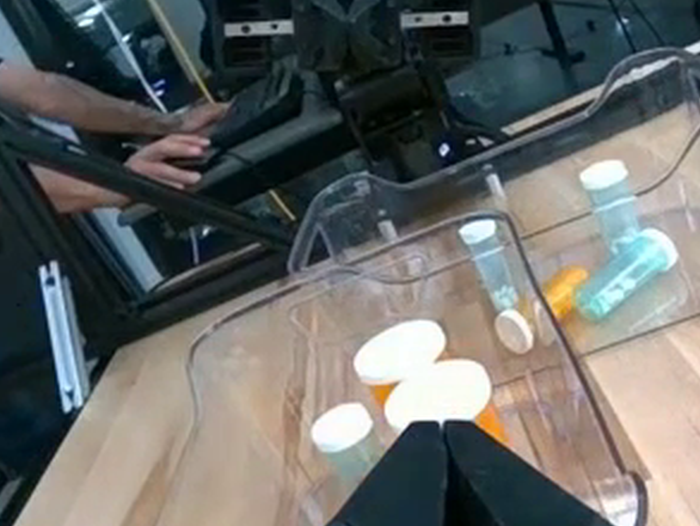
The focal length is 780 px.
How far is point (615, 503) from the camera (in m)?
0.324
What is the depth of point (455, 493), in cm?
8.7
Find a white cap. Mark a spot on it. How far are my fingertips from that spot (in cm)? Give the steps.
Where the fingertips would meet: at (451, 452), depth ≈ 10.9 cm
White cap: at (447, 393), depth ≈ 32.4 cm
Ahead = object depth − fingertip depth = 32.4 − 10.9 = 21.5 cm
Right of the fingertips ≈ 1.9 cm
Down from the fingertips ≈ 1.2 cm
Total distance = √(ahead² + right² + down²) = √(21.5² + 1.9² + 1.2²) = 21.6 cm
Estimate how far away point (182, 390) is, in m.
0.625
